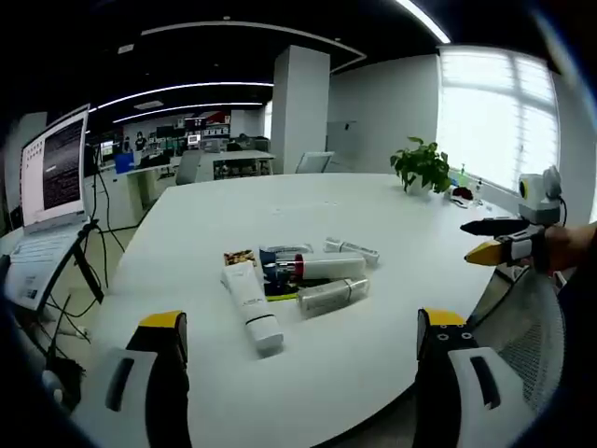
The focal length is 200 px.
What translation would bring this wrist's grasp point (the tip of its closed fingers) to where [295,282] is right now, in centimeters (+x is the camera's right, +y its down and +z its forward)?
(-1.1, 5.5, 21.8)

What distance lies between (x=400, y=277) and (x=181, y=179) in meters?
2.190

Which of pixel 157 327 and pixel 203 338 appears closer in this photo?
pixel 157 327

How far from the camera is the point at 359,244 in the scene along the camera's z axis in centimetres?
48.6

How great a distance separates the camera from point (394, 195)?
0.963 meters

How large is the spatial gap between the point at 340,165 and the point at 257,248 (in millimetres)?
3586

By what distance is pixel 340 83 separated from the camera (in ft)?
10.717

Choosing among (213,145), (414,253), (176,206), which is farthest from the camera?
(213,145)

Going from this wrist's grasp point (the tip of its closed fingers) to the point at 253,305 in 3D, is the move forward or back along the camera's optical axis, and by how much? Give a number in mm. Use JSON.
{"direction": "forward", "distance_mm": 130}

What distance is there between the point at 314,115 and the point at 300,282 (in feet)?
10.296

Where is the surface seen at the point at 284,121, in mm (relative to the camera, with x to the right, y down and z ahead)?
(-272, -1549, 2722)

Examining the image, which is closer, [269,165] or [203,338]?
[203,338]

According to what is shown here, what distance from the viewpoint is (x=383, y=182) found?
1.253 metres

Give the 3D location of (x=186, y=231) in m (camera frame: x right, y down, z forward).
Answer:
(-0.333, 0.025, 0.492)

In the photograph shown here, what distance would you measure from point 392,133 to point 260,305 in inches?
121.85

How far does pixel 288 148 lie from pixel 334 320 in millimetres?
2971

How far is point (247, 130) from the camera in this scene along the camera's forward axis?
19.019 feet

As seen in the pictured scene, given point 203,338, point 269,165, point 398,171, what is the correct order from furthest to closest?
1. point 269,165
2. point 398,171
3. point 203,338

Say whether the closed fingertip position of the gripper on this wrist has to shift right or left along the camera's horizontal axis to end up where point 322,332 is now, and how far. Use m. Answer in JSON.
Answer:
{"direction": "right", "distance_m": 0.030}

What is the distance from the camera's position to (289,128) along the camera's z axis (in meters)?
2.777

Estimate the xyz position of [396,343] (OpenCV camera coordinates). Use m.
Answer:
(0.137, 0.174, 0.223)

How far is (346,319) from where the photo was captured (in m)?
0.272

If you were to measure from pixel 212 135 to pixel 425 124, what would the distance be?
18.416ft

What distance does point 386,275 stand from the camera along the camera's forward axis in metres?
0.370

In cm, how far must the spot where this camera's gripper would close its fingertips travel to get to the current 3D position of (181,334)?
7.8

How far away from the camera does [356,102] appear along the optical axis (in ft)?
9.932

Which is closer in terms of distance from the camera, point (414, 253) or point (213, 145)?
point (414, 253)
